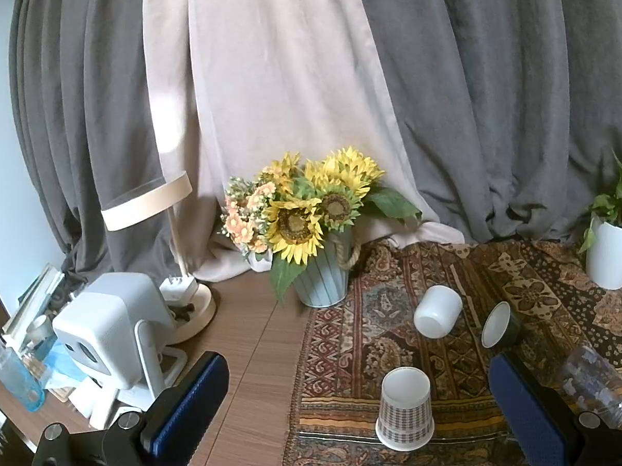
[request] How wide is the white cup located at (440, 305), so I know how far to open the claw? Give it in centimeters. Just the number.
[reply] 6.2
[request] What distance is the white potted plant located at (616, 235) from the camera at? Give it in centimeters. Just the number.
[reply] 44.6
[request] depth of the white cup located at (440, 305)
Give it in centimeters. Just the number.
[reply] 46.8
